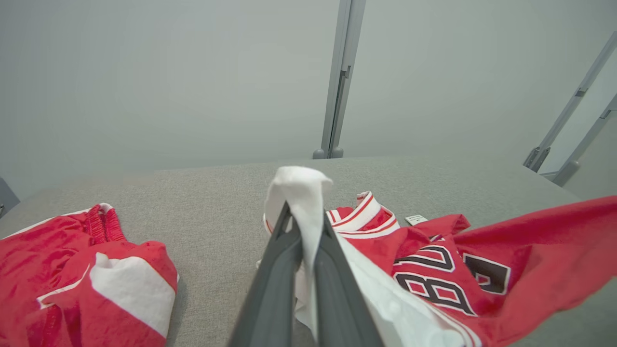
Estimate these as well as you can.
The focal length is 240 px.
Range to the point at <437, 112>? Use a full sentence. The point at <437, 112> sits 80.3 cm from the camera.
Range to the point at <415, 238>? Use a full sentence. The point at <415, 238> sits 24.0 cm from the camera.
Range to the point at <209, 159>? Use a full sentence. The point at <209, 159> sits 70.5 cm from the camera.
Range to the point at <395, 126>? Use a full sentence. The point at <395, 126> sits 80.4 cm from the camera.
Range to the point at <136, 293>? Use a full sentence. The point at <136, 293> sits 16.9 cm from the camera.
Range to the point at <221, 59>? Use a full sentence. The point at <221, 59> sits 56.2 cm from the camera.
